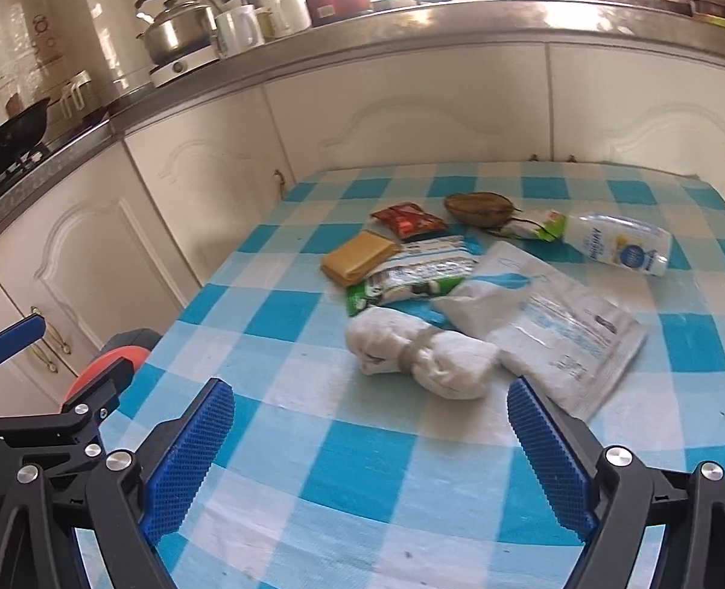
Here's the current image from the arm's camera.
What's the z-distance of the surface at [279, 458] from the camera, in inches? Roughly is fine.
roughly 8 inches
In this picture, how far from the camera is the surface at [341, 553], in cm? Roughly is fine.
roughly 16 centimeters
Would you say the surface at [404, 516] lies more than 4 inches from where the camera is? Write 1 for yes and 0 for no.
1
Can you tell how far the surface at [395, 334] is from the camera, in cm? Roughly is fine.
roughly 23 centimeters
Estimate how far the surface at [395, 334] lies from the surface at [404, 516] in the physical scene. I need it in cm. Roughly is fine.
roughly 11 centimeters
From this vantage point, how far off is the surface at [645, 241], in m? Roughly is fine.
roughly 0.23 meters
